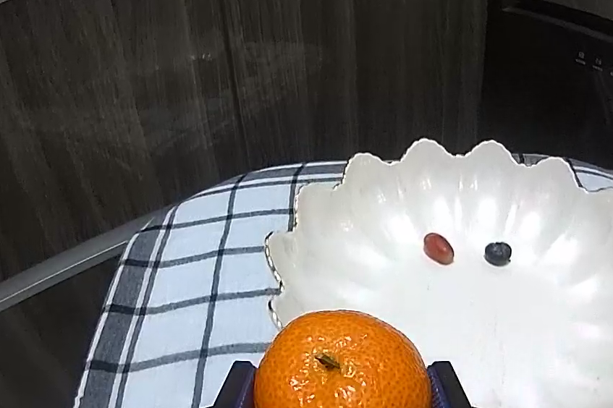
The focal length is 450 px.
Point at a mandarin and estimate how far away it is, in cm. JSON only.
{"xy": [341, 394], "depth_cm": 9.3}
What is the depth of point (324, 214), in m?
0.34
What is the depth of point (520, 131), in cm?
64.3
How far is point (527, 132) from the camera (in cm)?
63.2
